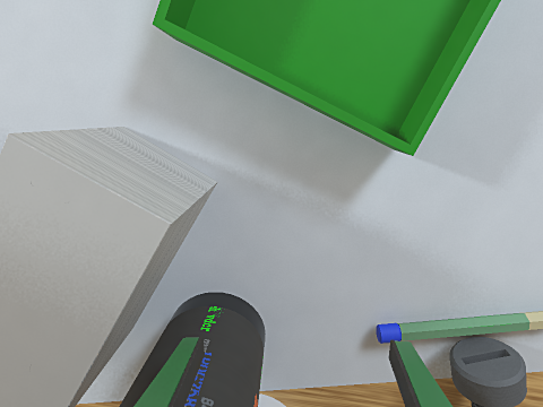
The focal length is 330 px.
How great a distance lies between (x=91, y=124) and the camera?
17.5 centimetres

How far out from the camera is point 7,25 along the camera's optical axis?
6.50 inches

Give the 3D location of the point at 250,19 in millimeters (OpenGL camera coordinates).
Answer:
(-9, 86, -154)

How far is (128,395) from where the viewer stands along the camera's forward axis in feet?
0.450

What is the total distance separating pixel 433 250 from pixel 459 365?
66mm

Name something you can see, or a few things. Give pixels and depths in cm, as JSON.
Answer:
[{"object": "pencil", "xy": [476, 325], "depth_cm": 18.2}, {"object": "block", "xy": [60, 263], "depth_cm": 11.6}]

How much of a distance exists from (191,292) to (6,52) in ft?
0.497

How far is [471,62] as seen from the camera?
0.155 meters

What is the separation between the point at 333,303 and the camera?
0.637ft

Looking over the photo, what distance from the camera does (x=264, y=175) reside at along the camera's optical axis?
0.579 ft

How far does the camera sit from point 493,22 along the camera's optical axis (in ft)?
0.492

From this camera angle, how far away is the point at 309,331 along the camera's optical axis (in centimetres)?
20.0

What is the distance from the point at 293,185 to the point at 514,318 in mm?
153

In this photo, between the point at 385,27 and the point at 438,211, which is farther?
the point at 438,211

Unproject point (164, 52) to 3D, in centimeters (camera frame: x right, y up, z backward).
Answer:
(-5.1, 7.3, -16.4)

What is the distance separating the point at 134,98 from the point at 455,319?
0.714 feet
